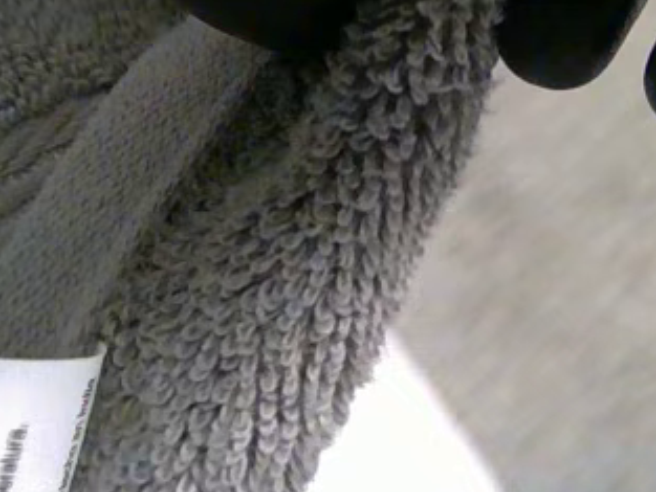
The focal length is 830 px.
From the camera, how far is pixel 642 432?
72.2 cm

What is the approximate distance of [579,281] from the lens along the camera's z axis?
70.4cm

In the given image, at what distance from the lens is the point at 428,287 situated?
762mm

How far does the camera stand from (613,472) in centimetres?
74.4

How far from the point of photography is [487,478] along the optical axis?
31.01 inches

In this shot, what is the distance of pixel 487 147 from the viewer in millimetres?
701

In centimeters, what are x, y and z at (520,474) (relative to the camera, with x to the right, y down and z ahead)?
(18.0, 21.1, 78.1)

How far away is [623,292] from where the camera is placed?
2.266 ft

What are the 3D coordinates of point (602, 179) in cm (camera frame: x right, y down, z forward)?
(22.9, -5.5, 66.9)

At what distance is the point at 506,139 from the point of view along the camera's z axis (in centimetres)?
69.2

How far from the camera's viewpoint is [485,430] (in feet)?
2.570
